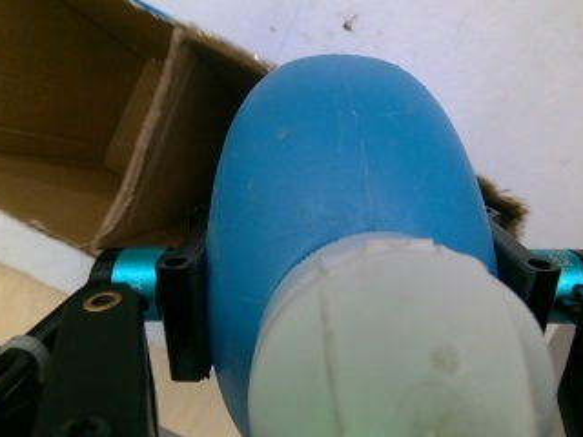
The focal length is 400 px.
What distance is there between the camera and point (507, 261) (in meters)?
0.095

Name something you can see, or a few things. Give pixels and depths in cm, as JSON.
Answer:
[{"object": "white cap", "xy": [401, 350], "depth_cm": 5.9}, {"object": "bottle", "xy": [347, 192], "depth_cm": 8.5}]

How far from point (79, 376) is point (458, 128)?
0.996 feet

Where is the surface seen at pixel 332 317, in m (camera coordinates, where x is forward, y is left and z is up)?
(0.062, -0.007, -0.016)

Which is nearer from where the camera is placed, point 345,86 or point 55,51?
point 345,86

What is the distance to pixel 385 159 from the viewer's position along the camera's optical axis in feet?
0.292

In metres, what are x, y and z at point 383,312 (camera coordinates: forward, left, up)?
(0.062, -0.015, -0.015)

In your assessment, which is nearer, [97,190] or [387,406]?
[387,406]

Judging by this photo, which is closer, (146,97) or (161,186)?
(161,186)

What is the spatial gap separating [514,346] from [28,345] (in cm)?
8.7

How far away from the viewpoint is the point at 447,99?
0.984 ft

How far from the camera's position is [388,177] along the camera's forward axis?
87 millimetres

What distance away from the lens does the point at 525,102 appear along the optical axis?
11.60 inches

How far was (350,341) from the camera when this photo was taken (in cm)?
6.0

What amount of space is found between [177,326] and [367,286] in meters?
0.050

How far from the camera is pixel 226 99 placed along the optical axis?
22.7 centimetres

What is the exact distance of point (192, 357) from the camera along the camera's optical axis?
95 mm

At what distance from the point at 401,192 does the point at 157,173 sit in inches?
5.06
